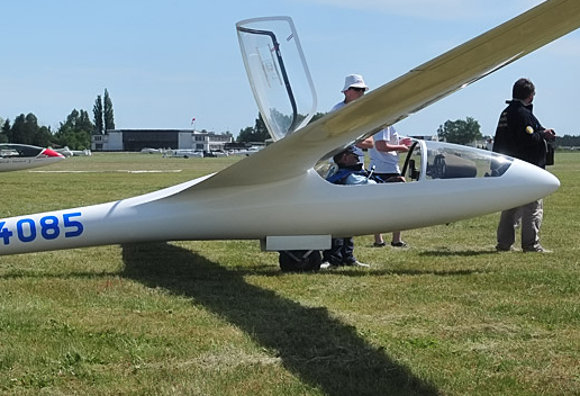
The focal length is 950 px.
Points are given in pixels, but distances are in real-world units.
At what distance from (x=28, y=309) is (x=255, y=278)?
234cm

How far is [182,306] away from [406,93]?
2213mm

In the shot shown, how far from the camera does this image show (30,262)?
29.5 ft

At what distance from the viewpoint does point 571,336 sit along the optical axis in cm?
599

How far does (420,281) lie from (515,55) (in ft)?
9.00

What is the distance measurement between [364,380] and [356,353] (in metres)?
0.61

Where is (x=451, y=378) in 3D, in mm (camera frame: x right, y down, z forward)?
(823, 915, 4962)

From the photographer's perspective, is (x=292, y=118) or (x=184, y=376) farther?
(x=292, y=118)

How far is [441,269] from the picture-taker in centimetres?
899

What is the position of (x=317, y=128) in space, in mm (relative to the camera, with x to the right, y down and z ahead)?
(214, -538, 7365)

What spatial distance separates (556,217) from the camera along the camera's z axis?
14.7 meters

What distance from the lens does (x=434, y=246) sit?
1089cm

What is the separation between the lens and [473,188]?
8.99 meters

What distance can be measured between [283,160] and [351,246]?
155 centimetres

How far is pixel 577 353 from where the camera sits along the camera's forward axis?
219 inches

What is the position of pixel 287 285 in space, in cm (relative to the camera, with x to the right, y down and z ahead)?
(-2, 73, 807)

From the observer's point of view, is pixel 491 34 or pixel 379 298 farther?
pixel 379 298

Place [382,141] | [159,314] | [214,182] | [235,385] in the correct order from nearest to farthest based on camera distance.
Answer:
[235,385] → [159,314] → [214,182] → [382,141]

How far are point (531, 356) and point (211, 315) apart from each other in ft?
7.29

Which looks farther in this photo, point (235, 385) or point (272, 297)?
point (272, 297)

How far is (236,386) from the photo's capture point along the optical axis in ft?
15.7

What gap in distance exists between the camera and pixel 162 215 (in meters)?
8.16

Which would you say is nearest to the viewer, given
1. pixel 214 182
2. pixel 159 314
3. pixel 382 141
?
pixel 159 314
